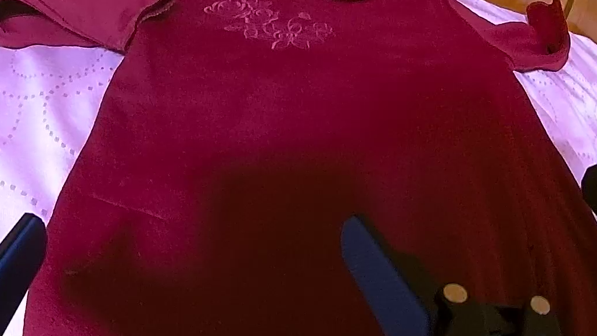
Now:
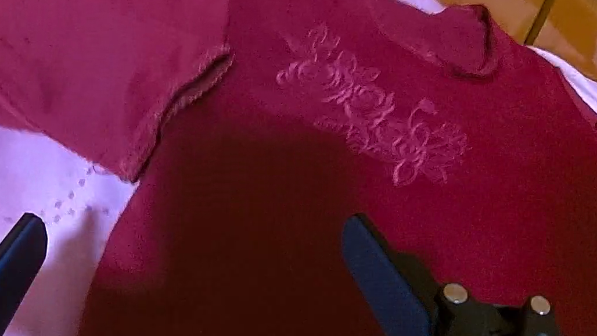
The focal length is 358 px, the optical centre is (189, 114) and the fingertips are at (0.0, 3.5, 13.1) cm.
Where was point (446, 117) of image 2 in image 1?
[319, 20]
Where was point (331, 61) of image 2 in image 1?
[240, 0]
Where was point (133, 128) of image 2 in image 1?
[122, 29]
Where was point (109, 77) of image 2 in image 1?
[109, 10]
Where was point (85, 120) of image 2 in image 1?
[99, 28]
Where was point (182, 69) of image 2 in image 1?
[147, 4]
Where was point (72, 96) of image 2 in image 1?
[93, 21]
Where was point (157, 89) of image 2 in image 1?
[133, 14]
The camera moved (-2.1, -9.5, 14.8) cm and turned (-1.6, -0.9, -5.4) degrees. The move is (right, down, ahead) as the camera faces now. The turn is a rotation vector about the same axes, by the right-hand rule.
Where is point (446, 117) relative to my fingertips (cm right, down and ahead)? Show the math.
Match in image 1: (319, 20)
Lens distortion: too large to triangulate
Depth by eye: about 19.1 cm
Right of the camera: about 16.9 cm
Down from the camera: about 0.2 cm
Offset = (right, down, depth) - fingertips = (16.9, 0.2, 19.1) - (0.0, 3.5, 13.1) = (16.9, -3.3, 6.0) cm
Is that point where the fingertips would close? no
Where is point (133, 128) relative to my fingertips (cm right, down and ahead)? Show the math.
Match in image 1: (122, 29)
Lens distortion: small
Without the rotation = (122, 29) rotated by (1.6, 0.9, 5.4) degrees = (136, 13)
Shift in y = 13 - 128 = -115 px
Pixels from centre = 13 - 114 = -101 px
Depth = (focal length * move down - pixels from centre * move ahead) / shift = (358 * (-9.5) - (-101) * 14.8) / (-115) = (-3401 - (-1494.8)) / (-115) = -1906.2 / (-115) = 16.6 cm
Right of the camera = (x - centre x) * depth / focal length = (133 - 189) * 16.6 / 358 = -2.6 cm
Down from the camera = (y - centre y) * depth / focal length = (128 - 114) * 16.6 / 358 = 0.6 cm
Offset = (right, down, depth) - fingertips = (-2.6, 0.6, 16.6) - (0.0, 3.5, 13.1) = (-2.6, -2.9, 3.5) cm
Is that point where the fingertips would close? no
